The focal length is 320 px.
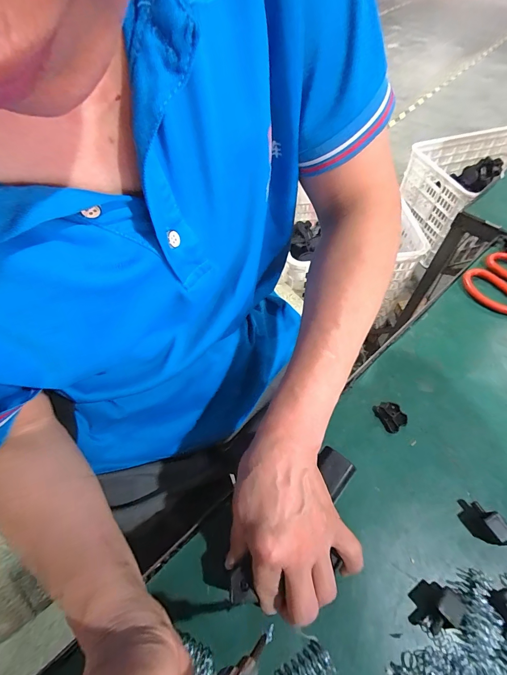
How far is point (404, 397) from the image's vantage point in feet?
1.207

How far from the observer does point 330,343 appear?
0.831 feet

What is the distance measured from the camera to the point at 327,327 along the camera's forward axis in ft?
0.835

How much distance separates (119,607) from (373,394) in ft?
0.991

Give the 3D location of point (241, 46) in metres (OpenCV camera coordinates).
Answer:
(-0.006, -0.151, 0.168)

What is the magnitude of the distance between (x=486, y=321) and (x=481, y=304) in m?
0.028

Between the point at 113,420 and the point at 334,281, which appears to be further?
the point at 113,420

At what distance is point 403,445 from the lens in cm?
33.6

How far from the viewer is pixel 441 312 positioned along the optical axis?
16.94 inches

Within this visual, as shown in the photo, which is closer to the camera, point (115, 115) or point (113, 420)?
point (115, 115)

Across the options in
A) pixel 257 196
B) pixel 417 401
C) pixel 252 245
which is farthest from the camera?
pixel 417 401

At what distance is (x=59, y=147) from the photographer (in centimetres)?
15.4

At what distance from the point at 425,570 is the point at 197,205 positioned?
1.149ft

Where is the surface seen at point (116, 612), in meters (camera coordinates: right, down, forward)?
(-0.075, 0.152, 0.174)

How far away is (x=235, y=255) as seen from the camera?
23.7cm

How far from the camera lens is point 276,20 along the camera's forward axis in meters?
0.176

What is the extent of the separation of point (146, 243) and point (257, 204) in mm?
80

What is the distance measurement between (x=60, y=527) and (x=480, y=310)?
512 mm

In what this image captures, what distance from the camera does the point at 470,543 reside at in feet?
0.936

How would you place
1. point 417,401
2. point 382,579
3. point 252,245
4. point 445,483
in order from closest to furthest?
point 252,245 → point 382,579 → point 445,483 → point 417,401

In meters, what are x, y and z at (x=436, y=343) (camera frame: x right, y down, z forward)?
(0.233, 0.007, 0.405)

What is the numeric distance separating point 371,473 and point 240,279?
9.19 inches

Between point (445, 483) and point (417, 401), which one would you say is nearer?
point (445, 483)
